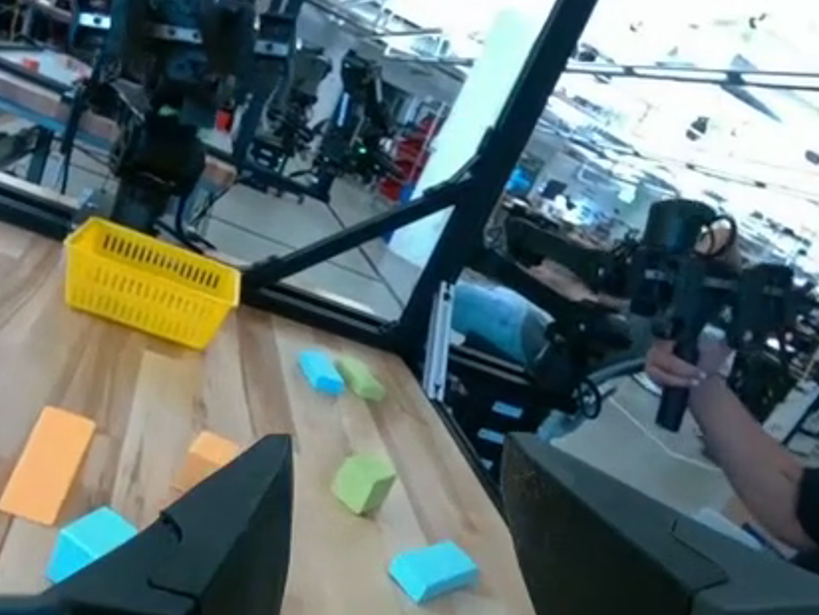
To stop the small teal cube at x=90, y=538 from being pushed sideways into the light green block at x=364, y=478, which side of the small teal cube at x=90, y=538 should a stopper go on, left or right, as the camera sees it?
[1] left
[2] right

2

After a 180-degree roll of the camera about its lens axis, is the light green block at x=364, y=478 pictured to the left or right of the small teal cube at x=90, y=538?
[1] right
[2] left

2

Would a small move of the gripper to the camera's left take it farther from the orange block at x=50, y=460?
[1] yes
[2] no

2

